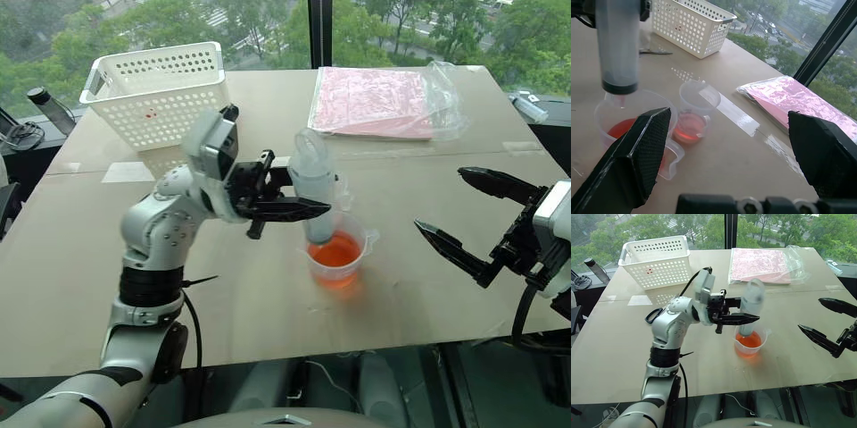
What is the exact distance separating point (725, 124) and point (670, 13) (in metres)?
0.391

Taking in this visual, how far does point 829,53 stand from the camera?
33.07 inches

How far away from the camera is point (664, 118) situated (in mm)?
93

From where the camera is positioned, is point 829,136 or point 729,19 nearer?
point 829,136

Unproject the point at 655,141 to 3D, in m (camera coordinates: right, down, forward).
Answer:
(-0.025, 0.015, 0.079)

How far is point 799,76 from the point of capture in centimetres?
95.1

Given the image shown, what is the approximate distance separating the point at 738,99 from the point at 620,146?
16.46 inches

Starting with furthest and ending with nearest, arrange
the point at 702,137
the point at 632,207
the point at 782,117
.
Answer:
the point at 782,117 → the point at 702,137 → the point at 632,207

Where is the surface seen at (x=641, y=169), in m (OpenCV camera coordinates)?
(-0.026, 0.023, 0.065)

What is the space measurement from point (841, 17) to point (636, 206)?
3.319 ft

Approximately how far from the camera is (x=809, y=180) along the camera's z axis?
0.251 ft

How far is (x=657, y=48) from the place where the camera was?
1.772ft

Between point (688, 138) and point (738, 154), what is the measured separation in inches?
3.82

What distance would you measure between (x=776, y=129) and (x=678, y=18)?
42.6 cm

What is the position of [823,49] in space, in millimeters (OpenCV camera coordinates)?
(538, -278, 845)

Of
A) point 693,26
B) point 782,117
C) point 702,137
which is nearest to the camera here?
point 702,137

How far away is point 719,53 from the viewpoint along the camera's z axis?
652 mm

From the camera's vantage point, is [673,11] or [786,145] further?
[673,11]

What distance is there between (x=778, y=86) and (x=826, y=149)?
0.519 meters

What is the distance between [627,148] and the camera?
0.200ft

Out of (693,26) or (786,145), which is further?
(693,26)

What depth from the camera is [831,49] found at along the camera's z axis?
2.707 feet

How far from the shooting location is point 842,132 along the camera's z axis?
7.1cm
